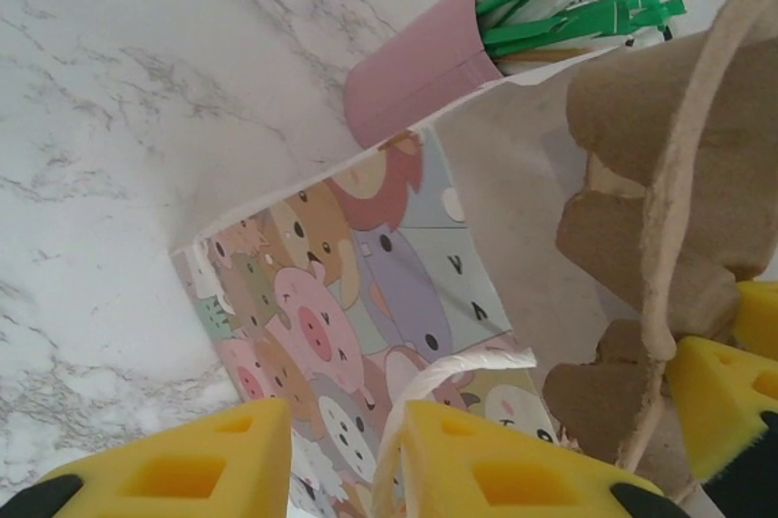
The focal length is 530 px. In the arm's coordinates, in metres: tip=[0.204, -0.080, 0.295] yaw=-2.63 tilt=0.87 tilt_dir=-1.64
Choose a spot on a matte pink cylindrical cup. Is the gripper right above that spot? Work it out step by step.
Matte pink cylindrical cup: at (436, 61)
Where the gripper would land: (105, 375)
Error right in the picture ≈ 0.172 m
Error up in the picture ≈ 0.214 m
Picture right, in the arm's axes = (cos(yaw), sin(yaw)) = (cos(-2.63), sin(-2.63)) = (-0.872, -0.490)
Picture up, in the arm's axes = (-sin(yaw), cos(yaw)) = (0.490, -0.872)
Move = error right × picture right + error up × picture up = 0.172 × (-0.872, -0.490) + 0.214 × (0.490, -0.872) = (-0.045, -0.271) m
Target = tip + move = (0.204, -0.080) + (-0.045, -0.271) = (0.159, -0.351) m
Length of the move = √((-0.045)² + (-0.271)²) = 0.275 m
Lined up (within 0.02 m)? 0.275 ≥ 0.02, so no
